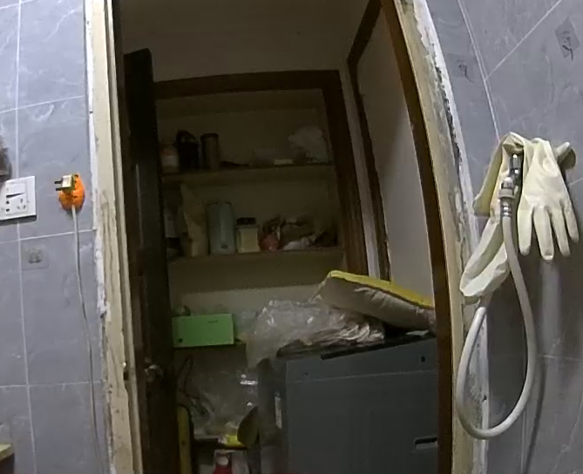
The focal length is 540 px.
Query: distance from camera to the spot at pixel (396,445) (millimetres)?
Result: 1367 millimetres, roughly.
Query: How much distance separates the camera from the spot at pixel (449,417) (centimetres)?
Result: Roughly 110.0 centimetres.
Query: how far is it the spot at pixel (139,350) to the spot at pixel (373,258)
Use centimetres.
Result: Roughly 137.7 centimetres in a straight line.
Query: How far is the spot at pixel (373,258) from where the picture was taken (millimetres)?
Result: Roughly 2292 millimetres.
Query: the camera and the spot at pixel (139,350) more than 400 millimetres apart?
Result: yes
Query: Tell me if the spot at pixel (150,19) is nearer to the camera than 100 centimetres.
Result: no
